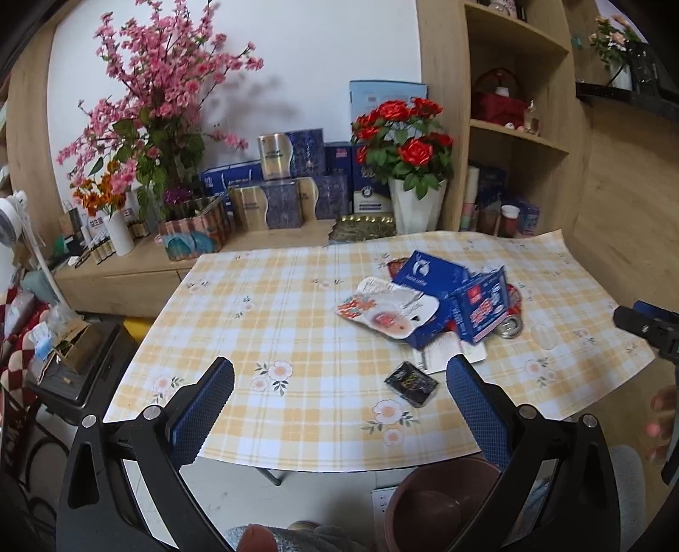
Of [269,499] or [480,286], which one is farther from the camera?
[269,499]

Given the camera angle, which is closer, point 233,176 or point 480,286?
point 480,286

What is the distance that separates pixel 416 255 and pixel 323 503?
27.93 inches

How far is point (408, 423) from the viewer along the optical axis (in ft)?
0.989

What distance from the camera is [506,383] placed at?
0.326 meters

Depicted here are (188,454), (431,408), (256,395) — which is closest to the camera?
(188,454)

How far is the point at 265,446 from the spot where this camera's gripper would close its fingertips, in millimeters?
251

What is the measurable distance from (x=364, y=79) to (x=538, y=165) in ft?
2.383

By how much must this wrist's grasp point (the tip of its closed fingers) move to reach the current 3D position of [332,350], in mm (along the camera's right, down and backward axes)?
(-8, 76, -282)

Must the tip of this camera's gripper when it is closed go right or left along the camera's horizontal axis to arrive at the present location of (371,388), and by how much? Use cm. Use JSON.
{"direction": "right", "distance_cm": 5.0}

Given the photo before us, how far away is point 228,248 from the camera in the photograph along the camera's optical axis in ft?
2.630

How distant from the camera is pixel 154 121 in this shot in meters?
0.615

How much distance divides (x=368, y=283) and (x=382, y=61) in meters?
0.848

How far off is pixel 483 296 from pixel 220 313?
1.579 ft

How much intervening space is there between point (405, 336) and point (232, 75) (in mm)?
1081

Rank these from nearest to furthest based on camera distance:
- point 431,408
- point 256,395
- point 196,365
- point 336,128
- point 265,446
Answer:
point 265,446, point 431,408, point 256,395, point 196,365, point 336,128

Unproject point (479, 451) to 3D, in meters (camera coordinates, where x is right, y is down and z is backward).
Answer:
(0.184, 0.219, -0.250)

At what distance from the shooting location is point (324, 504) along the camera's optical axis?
0.543m

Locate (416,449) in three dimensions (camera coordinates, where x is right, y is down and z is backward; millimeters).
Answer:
(99, 210, -269)

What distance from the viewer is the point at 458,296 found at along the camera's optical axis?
0.334m

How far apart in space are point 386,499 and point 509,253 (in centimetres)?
76.5

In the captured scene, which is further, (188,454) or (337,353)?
(337,353)

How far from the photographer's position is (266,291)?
55.1 centimetres

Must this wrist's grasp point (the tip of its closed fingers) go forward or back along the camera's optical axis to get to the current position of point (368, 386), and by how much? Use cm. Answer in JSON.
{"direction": "forward", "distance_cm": 22.5}

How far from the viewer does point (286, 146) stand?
29.61 inches

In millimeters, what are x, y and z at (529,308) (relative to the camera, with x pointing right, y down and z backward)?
(417, 57, -454)

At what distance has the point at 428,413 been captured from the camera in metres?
0.310
